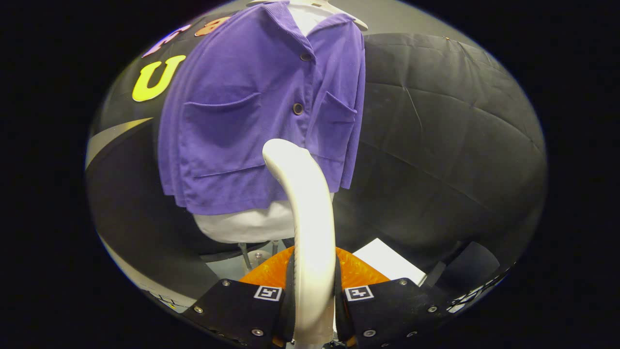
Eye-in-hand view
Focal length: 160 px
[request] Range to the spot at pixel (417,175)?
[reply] 47.6 centimeters from the camera.
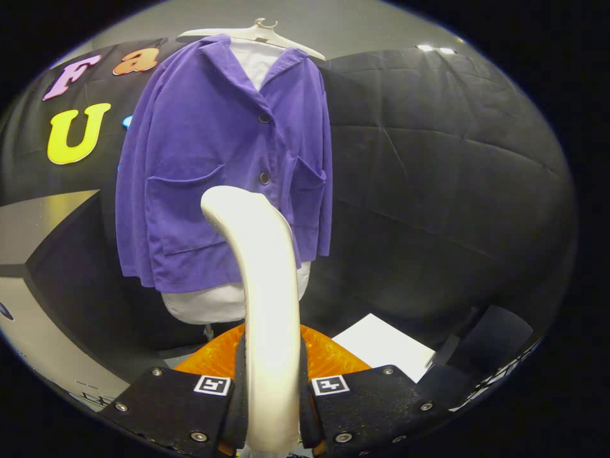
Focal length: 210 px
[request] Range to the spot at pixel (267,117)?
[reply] 30.0 centimeters from the camera.
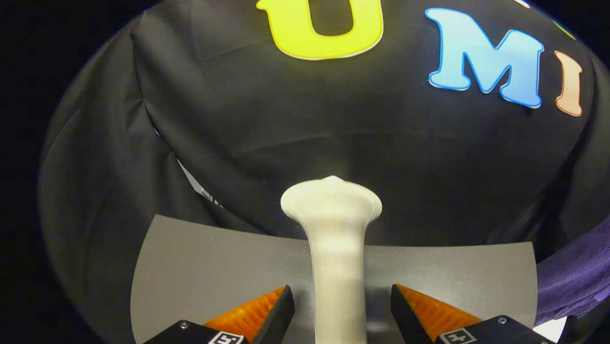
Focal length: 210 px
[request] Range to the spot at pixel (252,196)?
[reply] 82.7 centimeters from the camera.
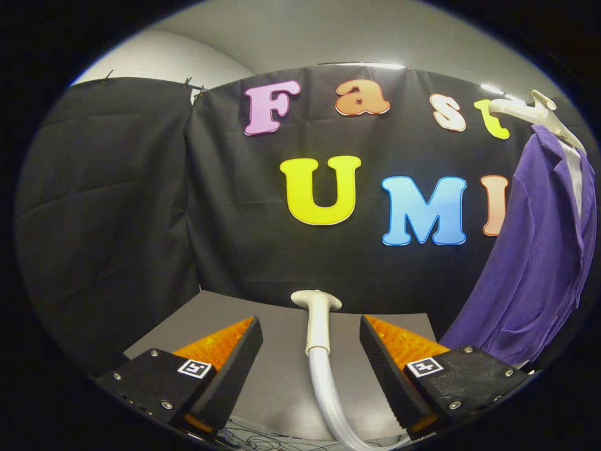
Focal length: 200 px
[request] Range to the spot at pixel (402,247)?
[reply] 74.9 centimeters from the camera.
